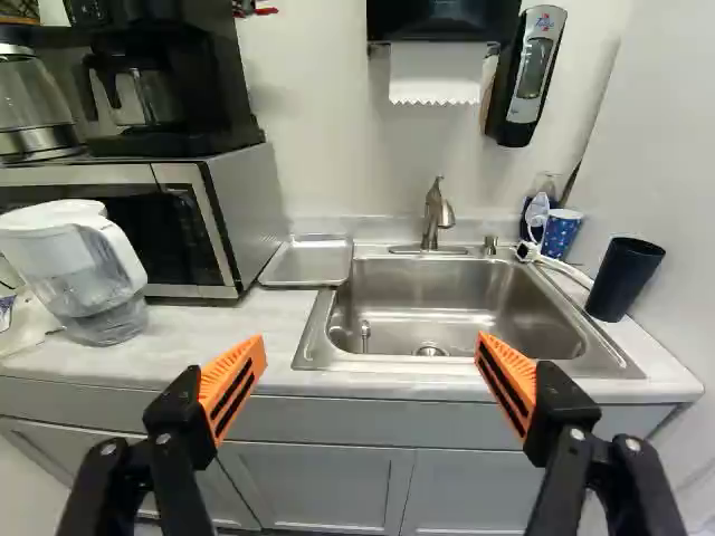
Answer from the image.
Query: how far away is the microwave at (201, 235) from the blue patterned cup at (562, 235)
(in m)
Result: ~0.921 meters
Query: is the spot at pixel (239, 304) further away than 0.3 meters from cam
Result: yes
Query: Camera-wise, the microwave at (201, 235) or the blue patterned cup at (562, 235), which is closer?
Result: the microwave
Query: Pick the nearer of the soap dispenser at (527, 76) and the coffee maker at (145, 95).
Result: the coffee maker
